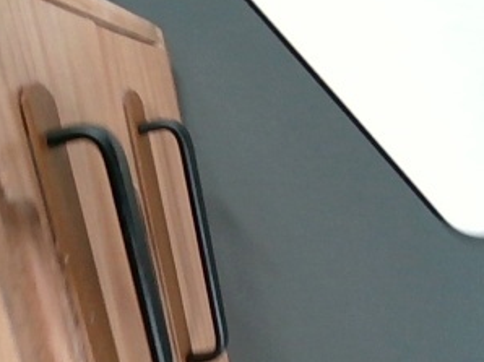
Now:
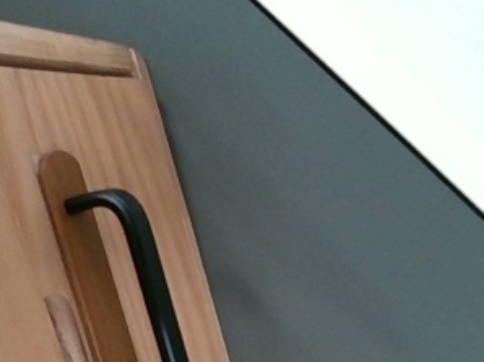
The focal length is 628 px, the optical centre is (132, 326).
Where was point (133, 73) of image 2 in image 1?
[158, 44]
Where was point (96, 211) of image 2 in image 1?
[152, 134]
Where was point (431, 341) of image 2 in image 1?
[354, 249]
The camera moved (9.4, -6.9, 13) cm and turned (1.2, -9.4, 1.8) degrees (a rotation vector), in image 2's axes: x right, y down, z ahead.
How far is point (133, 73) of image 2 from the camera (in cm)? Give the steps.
Match in image 1: (158, 44)
Lens distortion: small
Corrected for the turn = (158, 44) rotated by (-1.2, 9.4, -1.8) degrees = (253, 52)
Parallax in x = 253 - 133 = 120 px
Pixels from centre = 253 - 132 = 121 px
Depth = (focal length × move right - pixels from centre × move ahead) / parallax = (628 × 9.4 - 121 × 13) / 120 = (5903.2 - 1573) / 120 = 4330.2 / 120 = 36.1 cm
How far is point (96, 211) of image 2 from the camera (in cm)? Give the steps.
Match in image 1: (152, 134)
Lens distortion: small
Corrected for the turn = (152, 134) rotated by (-1.2, 9.4, -1.8) degrees = (250, 143)
Parallax in x = 250 - 96 = 154 px
Pixels from centre = 250 - 132 = 118 px
Depth = (focal length × move right - pixels from centre × move ahead) / parallax = (628 × 9.4 - 118 × 13) / 154 = (5903.2 - 1534) / 154 = 4369.2 / 154 = 28.4 cm
